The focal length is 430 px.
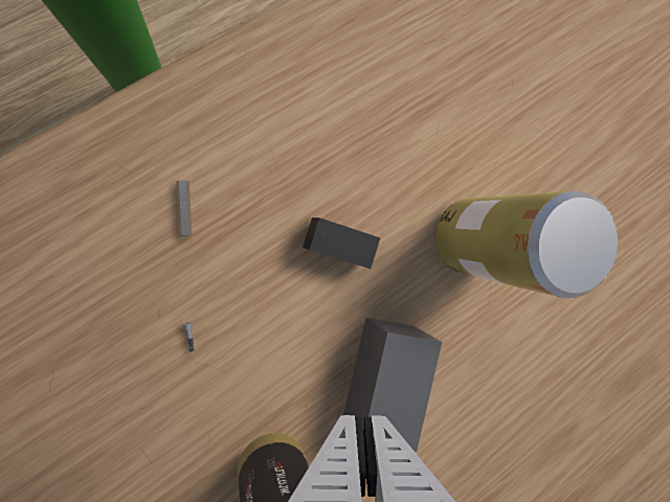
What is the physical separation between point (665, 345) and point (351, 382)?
34.1cm

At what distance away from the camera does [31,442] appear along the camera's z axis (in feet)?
0.99

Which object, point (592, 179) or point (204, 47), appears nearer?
point (204, 47)

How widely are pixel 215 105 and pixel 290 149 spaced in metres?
0.06

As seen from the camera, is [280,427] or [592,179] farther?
[592,179]

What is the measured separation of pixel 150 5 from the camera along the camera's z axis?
0.89 metres

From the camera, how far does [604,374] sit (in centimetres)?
43.3

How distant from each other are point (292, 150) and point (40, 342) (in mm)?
224

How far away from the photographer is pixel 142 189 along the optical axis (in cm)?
30.8

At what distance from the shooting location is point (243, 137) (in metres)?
0.32

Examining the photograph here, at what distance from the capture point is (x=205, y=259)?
0.32 meters

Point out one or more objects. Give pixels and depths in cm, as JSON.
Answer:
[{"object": "block", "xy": [394, 375], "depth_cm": 31.9}, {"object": "can", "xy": [531, 241], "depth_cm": 25.7}, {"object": "bolt", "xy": [188, 335], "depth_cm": 31.9}]

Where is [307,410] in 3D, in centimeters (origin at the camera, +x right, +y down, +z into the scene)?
(-2.3, 13.0, 35.4)

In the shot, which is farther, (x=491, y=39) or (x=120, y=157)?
(x=491, y=39)

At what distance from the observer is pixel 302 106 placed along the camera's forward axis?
33.3cm

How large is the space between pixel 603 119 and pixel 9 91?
3.253 feet

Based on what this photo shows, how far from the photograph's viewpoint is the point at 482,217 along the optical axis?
0.31m

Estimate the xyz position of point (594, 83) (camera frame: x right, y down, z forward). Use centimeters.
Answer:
(23.9, -15.5, 40.2)
